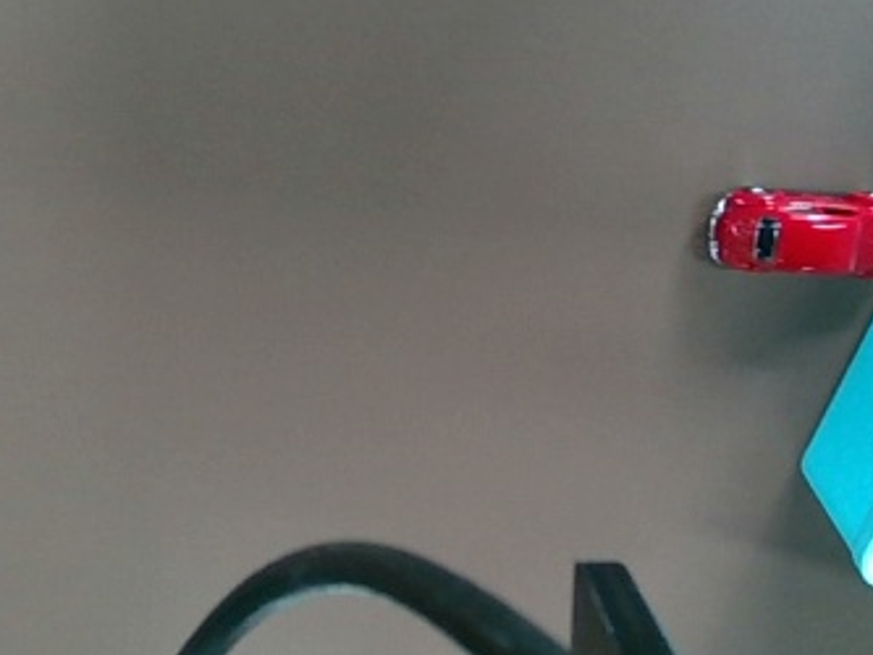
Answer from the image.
how far do the fingers have to go forward to get to the red beetle toy
(in centimetres) Answer: Roughly 37.3cm
Give the lateral move that would center the gripper on the red beetle toy. (in centimetres) Answer: 23.5cm to the right
